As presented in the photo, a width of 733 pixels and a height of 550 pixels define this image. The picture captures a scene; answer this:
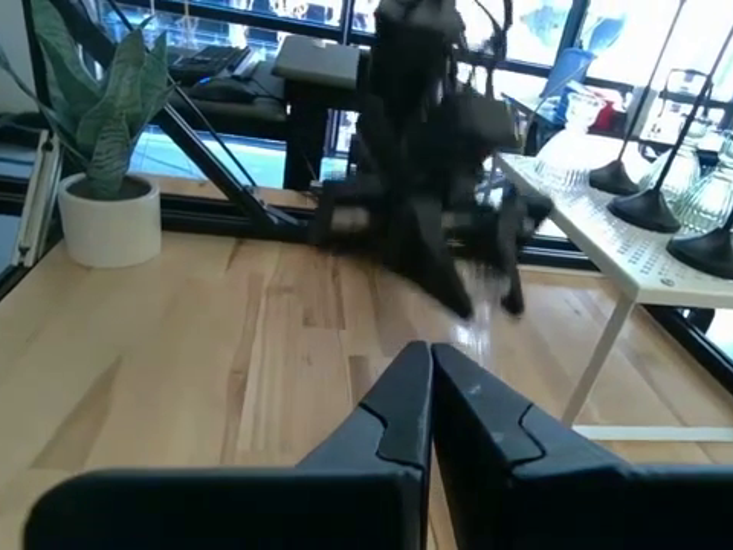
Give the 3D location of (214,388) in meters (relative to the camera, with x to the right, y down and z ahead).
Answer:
(-0.122, 0.091, 0.403)

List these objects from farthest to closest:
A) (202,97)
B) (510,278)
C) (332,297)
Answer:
(202,97)
(332,297)
(510,278)

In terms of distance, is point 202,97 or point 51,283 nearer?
point 51,283

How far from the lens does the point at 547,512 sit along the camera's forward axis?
4.7 cm

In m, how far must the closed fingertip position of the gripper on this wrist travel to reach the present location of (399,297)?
0.460

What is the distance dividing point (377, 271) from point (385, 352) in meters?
0.158

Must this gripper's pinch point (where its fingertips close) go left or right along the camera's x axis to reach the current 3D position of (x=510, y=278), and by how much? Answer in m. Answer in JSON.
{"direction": "right", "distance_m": 0.076}

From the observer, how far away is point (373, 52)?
339 millimetres

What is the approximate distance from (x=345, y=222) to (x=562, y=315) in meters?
0.376

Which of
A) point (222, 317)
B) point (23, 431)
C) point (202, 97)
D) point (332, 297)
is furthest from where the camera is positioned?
point (202, 97)

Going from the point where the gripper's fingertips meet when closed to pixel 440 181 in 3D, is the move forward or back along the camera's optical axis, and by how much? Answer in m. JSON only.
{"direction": "forward", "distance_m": 0.224}

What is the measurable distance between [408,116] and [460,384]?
306mm

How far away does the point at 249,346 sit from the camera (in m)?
0.457

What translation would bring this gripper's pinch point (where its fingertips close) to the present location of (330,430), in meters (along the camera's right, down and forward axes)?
(-0.043, 0.101, 0.275)

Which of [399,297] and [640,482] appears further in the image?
[399,297]

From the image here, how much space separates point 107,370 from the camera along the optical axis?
0.403m

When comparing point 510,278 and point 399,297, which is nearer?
point 510,278

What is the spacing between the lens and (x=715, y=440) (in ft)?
1.412

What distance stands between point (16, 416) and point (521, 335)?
0.456 m

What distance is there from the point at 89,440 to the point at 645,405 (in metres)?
0.472

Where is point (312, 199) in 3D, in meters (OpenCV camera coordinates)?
(-0.082, -0.116, 0.763)

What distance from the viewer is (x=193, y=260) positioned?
57.0cm

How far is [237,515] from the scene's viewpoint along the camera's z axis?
1.37 inches

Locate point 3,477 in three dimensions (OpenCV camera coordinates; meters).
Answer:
(-0.223, 0.125, 0.313)

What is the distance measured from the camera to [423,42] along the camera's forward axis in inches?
12.70

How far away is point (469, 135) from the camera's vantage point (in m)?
0.310

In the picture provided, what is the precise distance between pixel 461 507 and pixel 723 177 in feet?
1.723
